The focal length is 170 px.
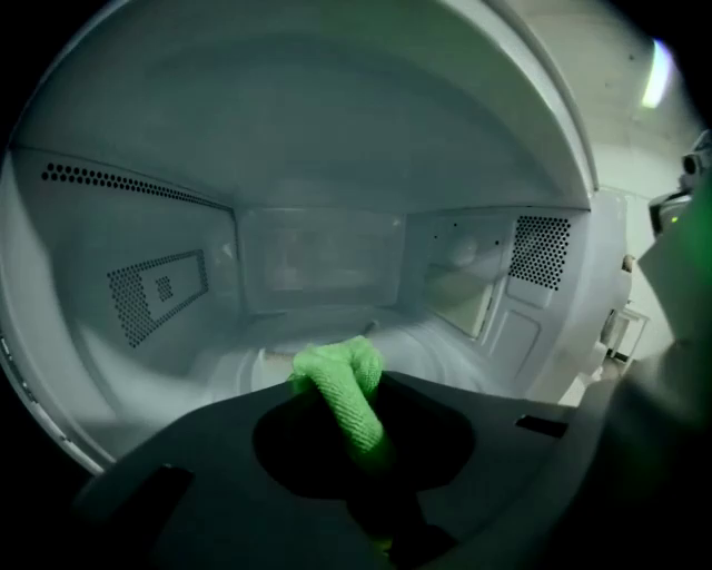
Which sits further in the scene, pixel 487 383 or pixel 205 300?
pixel 205 300

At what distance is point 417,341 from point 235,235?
302mm

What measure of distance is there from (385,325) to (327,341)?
0.299 feet

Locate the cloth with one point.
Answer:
(340, 383)

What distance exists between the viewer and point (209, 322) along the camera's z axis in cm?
17.0

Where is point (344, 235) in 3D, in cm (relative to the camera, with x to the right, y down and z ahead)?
(-2.4, -8.5, 27.4)

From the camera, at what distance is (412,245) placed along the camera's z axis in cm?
28.0

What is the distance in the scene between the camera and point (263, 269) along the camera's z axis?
0.823 ft

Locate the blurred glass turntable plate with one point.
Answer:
(250, 364)

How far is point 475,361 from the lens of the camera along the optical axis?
16.2 cm

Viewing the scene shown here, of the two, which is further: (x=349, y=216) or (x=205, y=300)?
(x=349, y=216)

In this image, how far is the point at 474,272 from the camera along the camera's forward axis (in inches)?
6.60

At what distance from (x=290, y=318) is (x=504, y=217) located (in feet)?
1.012

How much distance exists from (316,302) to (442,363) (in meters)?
0.219

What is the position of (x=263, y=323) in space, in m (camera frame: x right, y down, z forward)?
(-0.149, 0.059, 0.239)

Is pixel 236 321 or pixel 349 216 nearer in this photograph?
pixel 236 321

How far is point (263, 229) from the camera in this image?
233 mm

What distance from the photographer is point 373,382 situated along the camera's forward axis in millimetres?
89

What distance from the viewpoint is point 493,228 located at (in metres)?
0.141
